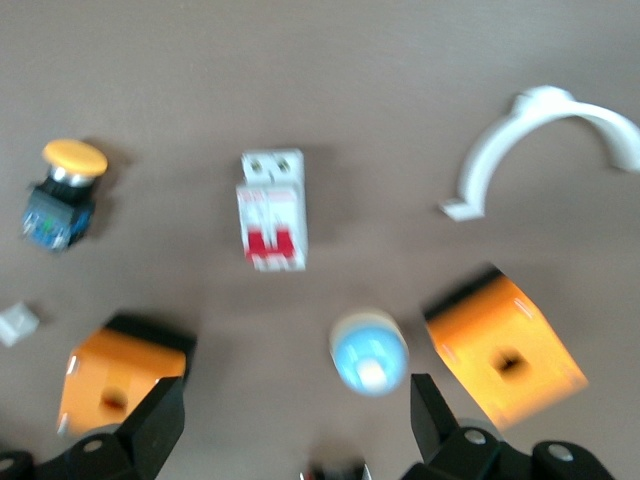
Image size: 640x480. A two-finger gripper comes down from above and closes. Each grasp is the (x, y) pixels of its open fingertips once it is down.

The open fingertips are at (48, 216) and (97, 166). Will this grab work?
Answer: No

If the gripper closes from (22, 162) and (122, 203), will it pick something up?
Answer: Yes

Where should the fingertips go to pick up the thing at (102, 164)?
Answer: [[36, 173], [107, 211]]

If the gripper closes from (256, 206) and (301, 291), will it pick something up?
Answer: No

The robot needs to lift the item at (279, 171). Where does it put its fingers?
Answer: [[234, 209], [317, 204]]

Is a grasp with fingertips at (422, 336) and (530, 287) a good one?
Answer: Yes

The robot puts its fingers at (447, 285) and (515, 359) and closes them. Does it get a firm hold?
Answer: No

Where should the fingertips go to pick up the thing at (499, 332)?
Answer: [[445, 370], [548, 310]]

